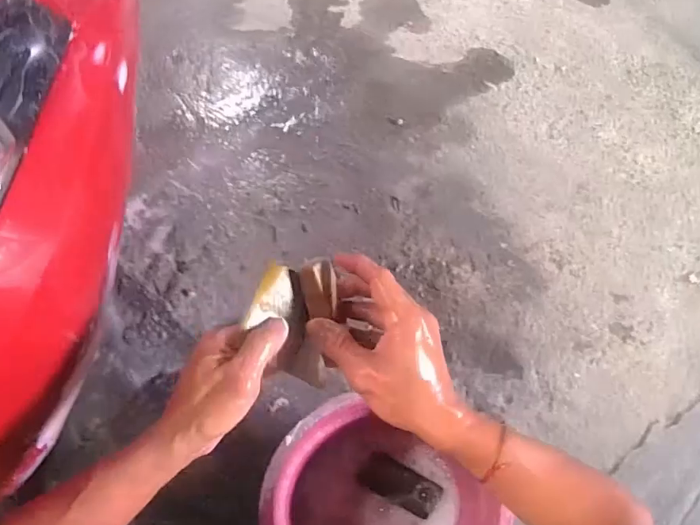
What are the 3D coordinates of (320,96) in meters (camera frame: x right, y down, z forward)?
(-0.055, -0.353, 0.997)

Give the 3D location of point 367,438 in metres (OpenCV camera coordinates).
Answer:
(0.028, 0.241, 0.644)

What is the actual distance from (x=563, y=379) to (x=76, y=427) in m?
0.855

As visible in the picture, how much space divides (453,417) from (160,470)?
0.698 ft

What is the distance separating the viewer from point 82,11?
0.394 metres

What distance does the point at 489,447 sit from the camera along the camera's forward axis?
0.327m

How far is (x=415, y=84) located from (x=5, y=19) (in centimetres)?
86.9

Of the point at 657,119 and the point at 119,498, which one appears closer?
the point at 119,498

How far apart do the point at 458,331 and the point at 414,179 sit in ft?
0.986

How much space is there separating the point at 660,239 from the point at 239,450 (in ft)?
2.974

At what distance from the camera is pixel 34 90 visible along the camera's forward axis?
0.330m

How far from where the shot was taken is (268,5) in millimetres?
1137

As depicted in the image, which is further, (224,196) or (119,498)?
(224,196)

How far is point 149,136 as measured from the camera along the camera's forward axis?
1.002 metres

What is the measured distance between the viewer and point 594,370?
757 mm

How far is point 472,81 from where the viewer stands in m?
1.029

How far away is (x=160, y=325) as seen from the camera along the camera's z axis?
31.42 inches

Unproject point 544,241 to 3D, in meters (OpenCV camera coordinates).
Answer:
(0.365, -0.039, 0.858)

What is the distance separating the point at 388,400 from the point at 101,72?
1.314 ft

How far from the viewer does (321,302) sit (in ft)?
1.226
